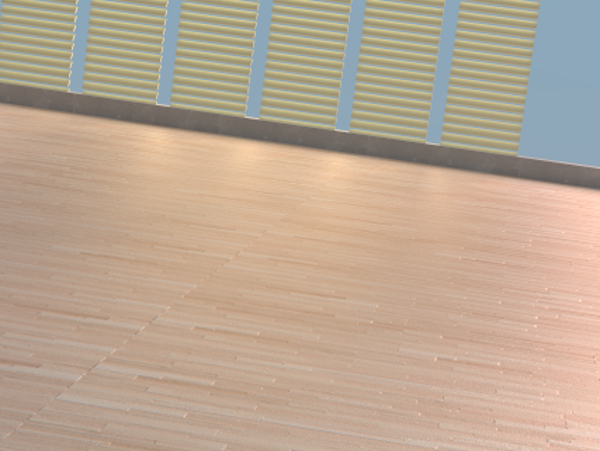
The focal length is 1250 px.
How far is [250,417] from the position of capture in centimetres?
295

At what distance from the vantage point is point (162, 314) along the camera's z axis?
379 cm

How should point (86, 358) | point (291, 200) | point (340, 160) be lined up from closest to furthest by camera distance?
point (86, 358) < point (291, 200) < point (340, 160)

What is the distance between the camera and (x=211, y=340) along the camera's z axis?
140 inches

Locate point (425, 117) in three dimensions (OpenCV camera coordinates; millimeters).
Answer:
(861, -745, 8526)

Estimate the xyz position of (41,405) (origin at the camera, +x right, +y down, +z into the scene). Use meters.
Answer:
(-0.58, 0.40, 2.88)

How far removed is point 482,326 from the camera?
4.10 meters

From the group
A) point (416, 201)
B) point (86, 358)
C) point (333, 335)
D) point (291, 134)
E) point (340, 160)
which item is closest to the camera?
point (86, 358)

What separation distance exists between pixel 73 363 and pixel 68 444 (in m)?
0.57

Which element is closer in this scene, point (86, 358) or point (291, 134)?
point (86, 358)

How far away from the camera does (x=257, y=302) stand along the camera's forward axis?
4064 mm

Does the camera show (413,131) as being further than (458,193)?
Yes

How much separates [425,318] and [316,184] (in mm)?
2840

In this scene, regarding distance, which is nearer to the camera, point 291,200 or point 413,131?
point 291,200

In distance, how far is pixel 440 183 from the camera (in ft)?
25.0

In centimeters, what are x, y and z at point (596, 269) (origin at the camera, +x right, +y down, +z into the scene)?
(130, 19, 538)

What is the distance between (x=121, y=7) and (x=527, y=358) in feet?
18.7

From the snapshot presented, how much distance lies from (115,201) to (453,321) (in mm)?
2019

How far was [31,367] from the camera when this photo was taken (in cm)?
315

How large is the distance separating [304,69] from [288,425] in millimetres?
5901

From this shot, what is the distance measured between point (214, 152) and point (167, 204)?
2.07m

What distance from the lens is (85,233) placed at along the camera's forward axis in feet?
15.8

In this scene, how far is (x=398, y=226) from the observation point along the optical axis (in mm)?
5841
